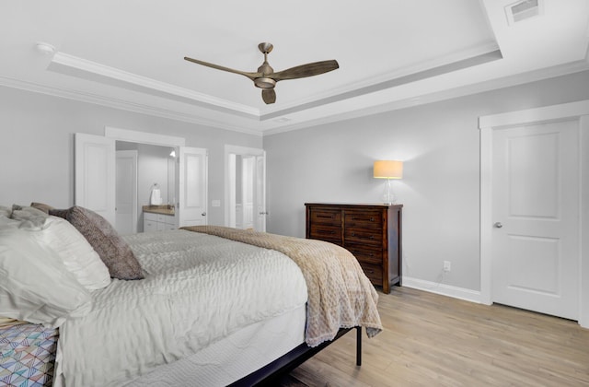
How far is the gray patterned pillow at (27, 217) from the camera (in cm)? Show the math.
Opposite edges: (10, 212), (47, 222)
Real size ≈ 18.8 cm
Size in pixels = √((47 − 10)² + (222 − 212)²) = 38 px
Focal length ≈ 300 px
Distance = focal length × real size / size in pixels = 300 × 18.8 / 38 = 148.4 cm
